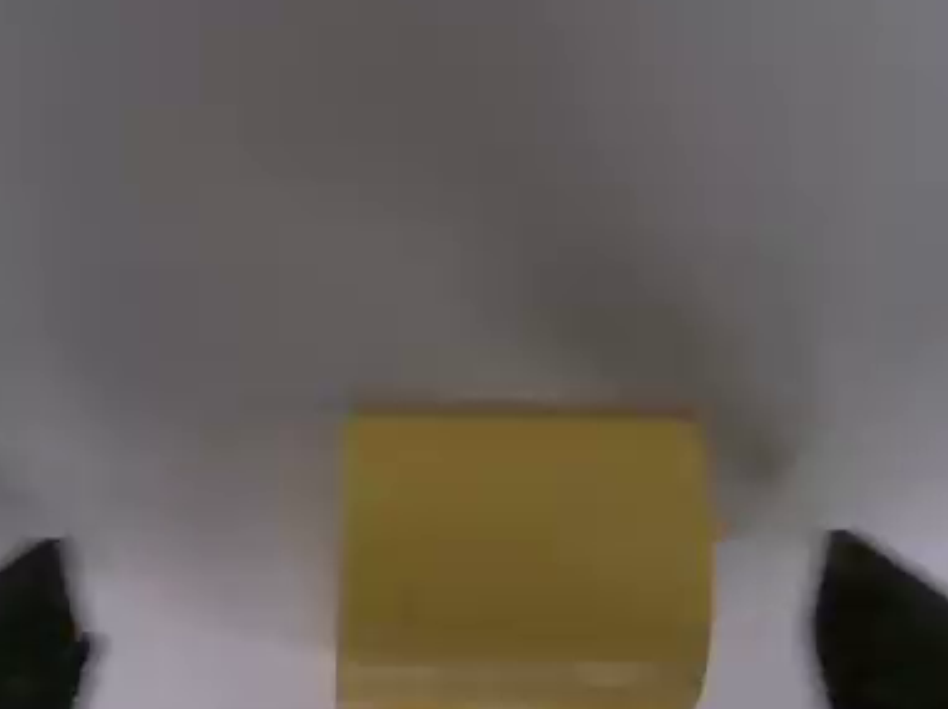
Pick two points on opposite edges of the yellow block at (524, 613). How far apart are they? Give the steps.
True size: about 3.1 cm
Edges: (339, 613), (712, 613)
Size in the image = 712 - 339 = 373 px
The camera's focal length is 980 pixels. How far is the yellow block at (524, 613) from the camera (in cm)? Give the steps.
Depth = focal length * true size / size in the image = 980 * 3.1 / 373 = 8.1 cm
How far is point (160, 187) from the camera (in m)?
0.07
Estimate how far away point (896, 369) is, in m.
0.08
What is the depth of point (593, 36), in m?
0.06
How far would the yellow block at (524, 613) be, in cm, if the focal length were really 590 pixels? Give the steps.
Depth = focal length * true size / size in the image = 590 * 3.1 / 373 = 4.9 cm
